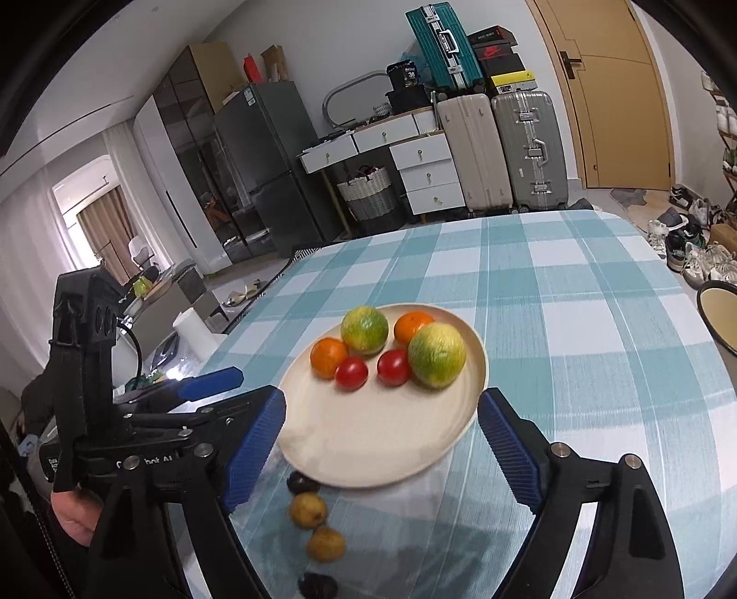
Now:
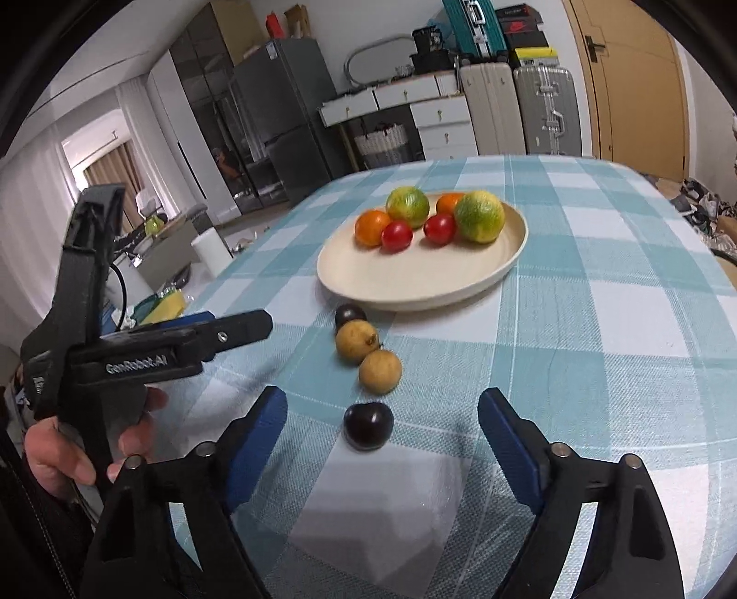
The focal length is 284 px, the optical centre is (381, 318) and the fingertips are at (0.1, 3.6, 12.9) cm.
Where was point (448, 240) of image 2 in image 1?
[404, 380]
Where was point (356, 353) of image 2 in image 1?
[306, 523]
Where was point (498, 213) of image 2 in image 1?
[455, 358]
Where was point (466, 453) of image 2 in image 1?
out of view
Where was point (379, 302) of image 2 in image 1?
[326, 483]
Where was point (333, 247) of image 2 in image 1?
[290, 379]
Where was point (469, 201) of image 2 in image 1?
[422, 345]
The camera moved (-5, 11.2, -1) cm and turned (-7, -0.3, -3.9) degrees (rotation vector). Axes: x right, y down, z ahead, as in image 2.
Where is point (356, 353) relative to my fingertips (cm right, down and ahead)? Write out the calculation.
Match in image 1: (306, 523)
Lens distortion: too large to triangulate
Estimated depth ≈ 20.6 cm
Right of the camera = (x - centre x) * depth / focal length = (356 - 381) * 20.6 / 284 = -1.8 cm
Down from the camera = (y - centre y) * depth / focal length = (353 - 318) * 20.6 / 284 = 2.5 cm
From the fingertips = (right, down, depth) - fingertips = (-1.8, 2.5, 20.6) - (0.1, 3.6, 12.9) = (-1.9, -1.1, 7.7) cm
Between the fingers? no
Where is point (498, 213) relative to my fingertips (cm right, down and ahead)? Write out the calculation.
Match in image 1: (455, 358)
Lens distortion: too large to triangulate
Estimated depth ≈ 25.4 cm
Right of the camera ≈ 11.7 cm
Down from the camera ≈ -10.6 cm
From the fingertips = (right, down, depth) - fingertips = (11.7, -10.6, 25.4) - (0.1, 3.6, 12.9) = (11.6, -14.2, 12.5) cm
Between the fingers? no
